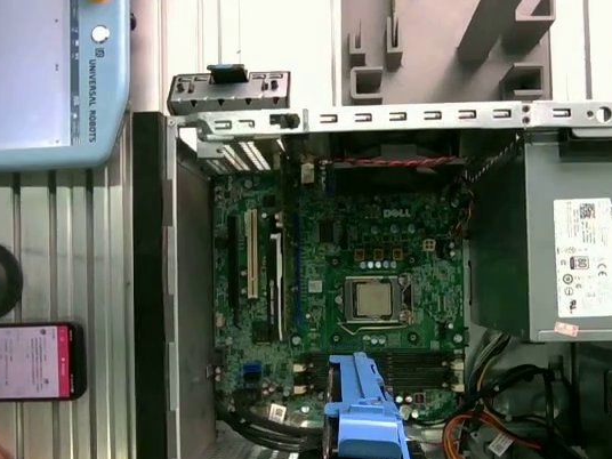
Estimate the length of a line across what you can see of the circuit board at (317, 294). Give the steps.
Actual span ≈ 24.1 cm
Edge pixels: (215, 297), (463, 292)
Span in pixels = sqrt((463 - 215)^2 + (297 - 292)^2) = 248 px
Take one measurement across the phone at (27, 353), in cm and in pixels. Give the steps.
Actual span ≈ 7.7 cm
Edge pixels: (27, 324), (27, 400)
Span in pixels = 400 - 324 = 76 px
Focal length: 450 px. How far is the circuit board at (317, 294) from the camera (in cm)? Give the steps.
Depth = focal length * actual span / span in pixels = 450 * 24.1 / 248 = 43.7 cm
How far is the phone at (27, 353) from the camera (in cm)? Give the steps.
Depth = focal length * actual span / span in pixels = 450 * 7.7 / 76 = 45.6 cm
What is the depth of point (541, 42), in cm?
44.9
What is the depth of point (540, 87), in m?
0.411
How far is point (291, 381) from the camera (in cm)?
43.7
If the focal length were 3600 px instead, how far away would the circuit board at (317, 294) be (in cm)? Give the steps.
Depth = focal length * actual span / span in pixels = 3600 * 24.1 / 248 = 349.8 cm
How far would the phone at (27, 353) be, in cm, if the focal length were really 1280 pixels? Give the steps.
Depth = focal length * actual span / span in pixels = 1280 * 7.7 / 76 = 129.7 cm
